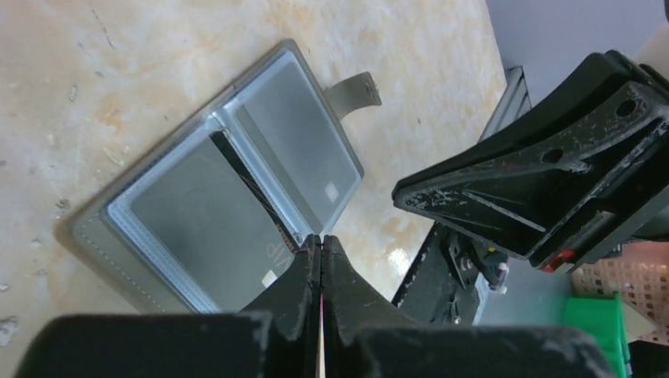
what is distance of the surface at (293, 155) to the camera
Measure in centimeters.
21.8 cm
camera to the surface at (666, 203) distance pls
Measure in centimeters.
18.0 cm
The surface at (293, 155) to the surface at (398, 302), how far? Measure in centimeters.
15.9 cm
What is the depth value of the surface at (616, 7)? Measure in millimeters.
534 mm
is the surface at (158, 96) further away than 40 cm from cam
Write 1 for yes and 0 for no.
0
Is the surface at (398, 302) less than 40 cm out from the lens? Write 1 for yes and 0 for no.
1
